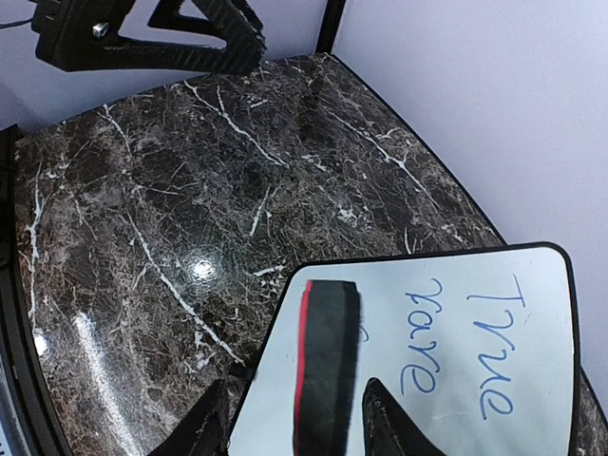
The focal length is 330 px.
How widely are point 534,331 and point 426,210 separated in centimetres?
32.8

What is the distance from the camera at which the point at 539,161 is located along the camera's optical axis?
1.355ft

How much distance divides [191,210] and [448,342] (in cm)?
34.7

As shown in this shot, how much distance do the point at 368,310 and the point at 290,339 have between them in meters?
0.086

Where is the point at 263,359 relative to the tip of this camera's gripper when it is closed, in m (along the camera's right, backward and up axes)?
(-0.033, -0.227, -0.084)

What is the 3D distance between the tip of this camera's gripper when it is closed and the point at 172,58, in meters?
0.131

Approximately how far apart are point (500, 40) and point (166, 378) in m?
0.660

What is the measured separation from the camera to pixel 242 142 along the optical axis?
0.503m

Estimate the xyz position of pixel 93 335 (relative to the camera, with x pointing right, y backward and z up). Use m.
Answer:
(-0.236, -0.318, -0.126)

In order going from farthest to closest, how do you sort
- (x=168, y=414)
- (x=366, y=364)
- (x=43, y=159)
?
(x=43, y=159)
(x=168, y=414)
(x=366, y=364)

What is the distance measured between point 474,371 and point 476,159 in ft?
1.448

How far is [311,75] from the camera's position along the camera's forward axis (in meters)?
0.634

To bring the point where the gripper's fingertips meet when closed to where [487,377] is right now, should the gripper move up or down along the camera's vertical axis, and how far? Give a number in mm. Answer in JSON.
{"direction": "down", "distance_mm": 56}

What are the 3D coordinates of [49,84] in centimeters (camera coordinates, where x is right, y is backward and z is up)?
(-43.9, -42.8, 25.9)

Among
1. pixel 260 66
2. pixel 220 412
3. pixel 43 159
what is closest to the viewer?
pixel 220 412

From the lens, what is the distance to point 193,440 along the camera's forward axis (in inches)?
2.36

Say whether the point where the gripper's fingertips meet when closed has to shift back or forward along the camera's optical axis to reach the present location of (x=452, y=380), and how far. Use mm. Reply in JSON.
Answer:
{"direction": "forward", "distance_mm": 111}

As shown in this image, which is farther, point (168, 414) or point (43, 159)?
point (43, 159)

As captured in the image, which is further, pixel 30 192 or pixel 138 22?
pixel 138 22

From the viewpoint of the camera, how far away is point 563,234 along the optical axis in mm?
408

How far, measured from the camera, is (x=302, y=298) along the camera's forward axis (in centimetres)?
34.3

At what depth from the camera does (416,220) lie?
48.3cm

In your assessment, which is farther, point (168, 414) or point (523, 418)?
point (168, 414)

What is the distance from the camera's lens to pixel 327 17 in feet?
2.159

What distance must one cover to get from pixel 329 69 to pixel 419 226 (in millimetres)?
406

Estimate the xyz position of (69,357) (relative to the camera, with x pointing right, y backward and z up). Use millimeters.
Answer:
(-264, -298, -151)

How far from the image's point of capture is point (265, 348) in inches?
12.94
